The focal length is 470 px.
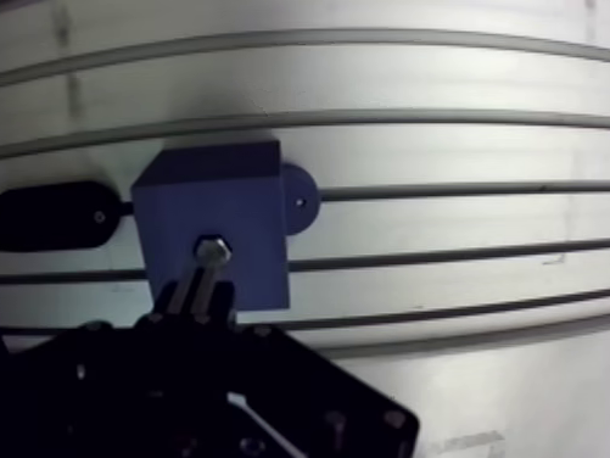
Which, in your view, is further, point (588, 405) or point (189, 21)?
point (588, 405)

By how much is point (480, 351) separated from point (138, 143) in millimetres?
300

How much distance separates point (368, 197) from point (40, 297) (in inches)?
10.09

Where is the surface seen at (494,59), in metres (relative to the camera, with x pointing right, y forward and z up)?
(0.121, 0.265, 0.108)

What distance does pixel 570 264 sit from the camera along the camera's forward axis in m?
0.33

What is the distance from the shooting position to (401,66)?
266 millimetres

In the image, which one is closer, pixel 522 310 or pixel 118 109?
pixel 118 109

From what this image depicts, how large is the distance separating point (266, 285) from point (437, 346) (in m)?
0.18

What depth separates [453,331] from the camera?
0.35 meters

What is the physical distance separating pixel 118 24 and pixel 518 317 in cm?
36.2

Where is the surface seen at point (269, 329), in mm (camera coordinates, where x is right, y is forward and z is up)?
(-10, 128, -28)

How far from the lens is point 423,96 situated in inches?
10.79

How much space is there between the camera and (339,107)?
10.81 inches

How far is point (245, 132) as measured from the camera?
10.95 inches

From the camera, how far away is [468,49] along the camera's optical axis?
0.861 feet

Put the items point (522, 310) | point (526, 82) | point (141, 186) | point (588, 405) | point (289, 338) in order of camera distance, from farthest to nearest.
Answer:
point (588, 405) > point (522, 310) > point (526, 82) > point (141, 186) > point (289, 338)

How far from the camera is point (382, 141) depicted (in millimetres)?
285

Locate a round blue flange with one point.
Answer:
[297,199]
